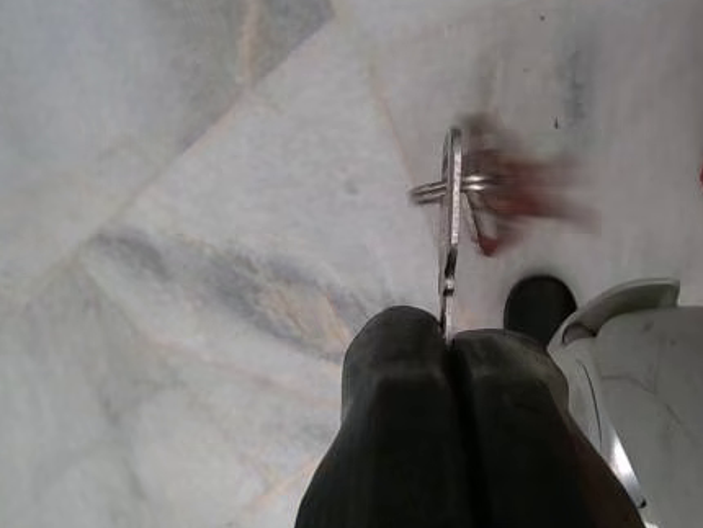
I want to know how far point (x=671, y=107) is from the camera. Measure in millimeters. 580 mm
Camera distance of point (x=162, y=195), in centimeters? 67.9 cm
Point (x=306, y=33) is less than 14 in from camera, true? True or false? false
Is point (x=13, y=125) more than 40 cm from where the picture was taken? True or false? true
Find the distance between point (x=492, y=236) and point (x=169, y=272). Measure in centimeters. 32.6 cm
